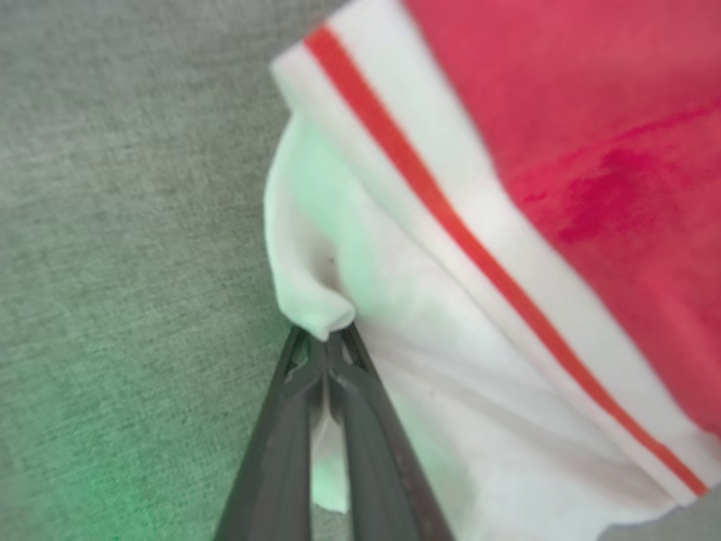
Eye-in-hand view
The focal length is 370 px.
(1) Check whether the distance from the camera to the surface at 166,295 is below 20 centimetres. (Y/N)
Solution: Y
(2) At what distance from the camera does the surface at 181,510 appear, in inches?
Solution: 3.7 inches
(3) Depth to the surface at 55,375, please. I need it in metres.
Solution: 0.080 metres
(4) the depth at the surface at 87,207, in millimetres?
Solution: 75 millimetres
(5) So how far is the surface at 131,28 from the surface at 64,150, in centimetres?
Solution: 2.9 centimetres
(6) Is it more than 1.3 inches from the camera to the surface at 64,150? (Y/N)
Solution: Y
